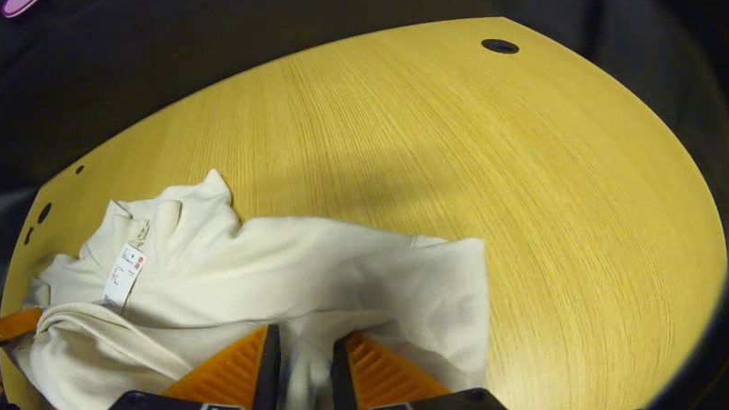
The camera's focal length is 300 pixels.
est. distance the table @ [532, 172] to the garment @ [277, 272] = 20.8cm
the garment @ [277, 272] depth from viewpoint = 17.9cm
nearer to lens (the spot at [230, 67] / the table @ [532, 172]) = The table @ [532, 172]
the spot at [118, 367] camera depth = 11.3cm
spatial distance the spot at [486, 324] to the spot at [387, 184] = 13.2cm
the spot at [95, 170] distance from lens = 32.4cm
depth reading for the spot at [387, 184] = 21.9cm
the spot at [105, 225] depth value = 22.4cm
